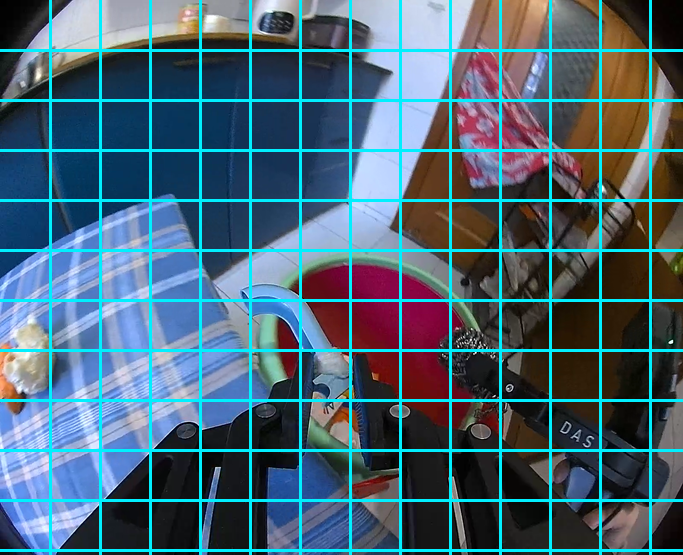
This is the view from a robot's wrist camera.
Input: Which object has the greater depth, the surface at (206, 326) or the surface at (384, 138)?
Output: surface at (384, 138)
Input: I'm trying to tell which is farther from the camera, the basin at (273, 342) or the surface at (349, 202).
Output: surface at (349, 202)
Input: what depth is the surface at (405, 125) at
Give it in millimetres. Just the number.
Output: 1000
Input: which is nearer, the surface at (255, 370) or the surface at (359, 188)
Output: surface at (255, 370)
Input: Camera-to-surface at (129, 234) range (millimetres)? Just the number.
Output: 235
